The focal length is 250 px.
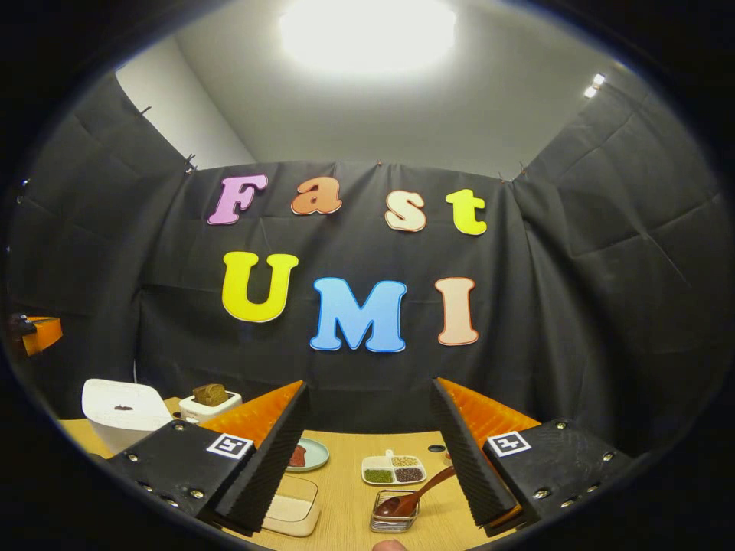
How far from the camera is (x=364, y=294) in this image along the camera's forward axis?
97.6 cm

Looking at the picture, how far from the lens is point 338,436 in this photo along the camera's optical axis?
0.645 meters

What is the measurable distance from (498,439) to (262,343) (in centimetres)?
97.0

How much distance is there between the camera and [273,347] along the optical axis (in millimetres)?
880

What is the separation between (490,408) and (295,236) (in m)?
1.059

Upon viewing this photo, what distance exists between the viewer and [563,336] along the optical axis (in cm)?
65.3

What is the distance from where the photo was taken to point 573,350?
598 mm

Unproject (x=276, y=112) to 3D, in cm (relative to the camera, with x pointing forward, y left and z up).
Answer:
(206.1, 104.3, 212.9)

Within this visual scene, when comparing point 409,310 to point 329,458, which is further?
point 409,310

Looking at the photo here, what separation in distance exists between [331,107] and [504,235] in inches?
91.18

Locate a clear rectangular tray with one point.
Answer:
(291, 509)

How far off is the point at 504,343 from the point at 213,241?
1403 millimetres

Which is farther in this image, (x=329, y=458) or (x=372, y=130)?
(x=372, y=130)

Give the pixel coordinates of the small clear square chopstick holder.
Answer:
(393, 520)

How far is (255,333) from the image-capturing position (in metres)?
0.890

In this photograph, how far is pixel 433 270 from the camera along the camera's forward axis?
1.026 metres

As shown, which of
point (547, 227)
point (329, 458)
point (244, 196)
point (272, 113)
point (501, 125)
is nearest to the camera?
point (329, 458)

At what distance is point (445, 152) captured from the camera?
2.535 metres

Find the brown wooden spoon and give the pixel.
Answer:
[413, 497]

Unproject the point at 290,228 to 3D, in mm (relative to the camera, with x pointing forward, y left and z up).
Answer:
(1060, 350, 243)
